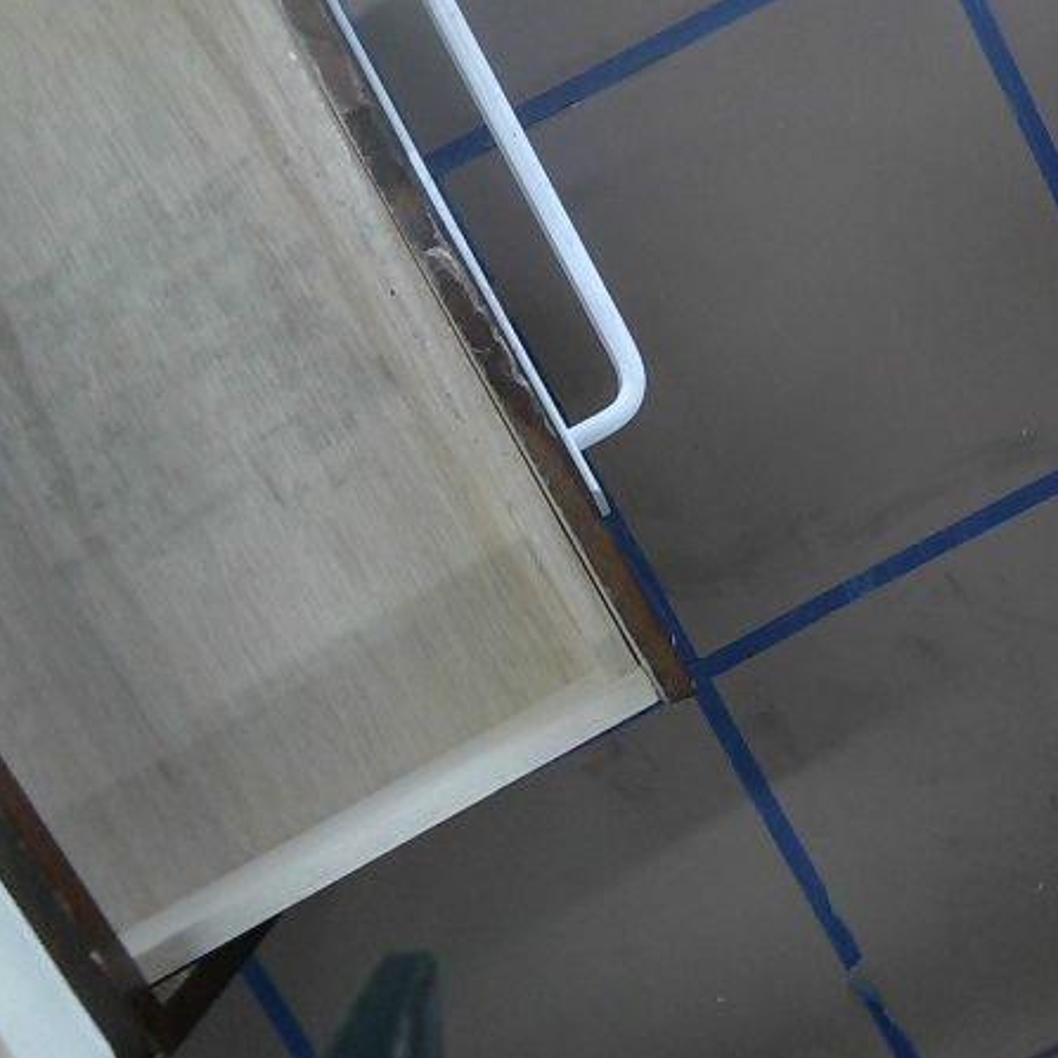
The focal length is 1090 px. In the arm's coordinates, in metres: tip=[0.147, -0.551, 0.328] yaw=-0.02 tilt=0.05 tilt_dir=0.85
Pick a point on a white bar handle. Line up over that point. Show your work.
White bar handle: pixel (597, 427)
Going straight down, the gripper lands at: (691, 656)
Offset right in the picture ≈ -0.031 m
Offset up in the picture ≈ 0.090 m
Picture right, in the arm's axes = (cos(yaw), sin(yaw)) = (cos(-0.02), sin(-0.02)) = (1.000, -0.020)
Picture up, in the arm's axes = (-sin(yaw), cos(yaw)) = (0.020, 1.000)
Move = offset right * picture right + offset up * picture up = -0.031 * (1.000, -0.020) + 0.090 * (0.020, 1.000) = (-0.029, 0.091) m
Target = tip + move = (0.147, -0.551) + (-0.029, 0.091) = (0.118, -0.460) m
Length of the move = sqrt((-0.029)^2 + 0.091^2) = 0.096 m
Lined up before the move (within 0.02 m)? 0.096 >= 0.02, so no
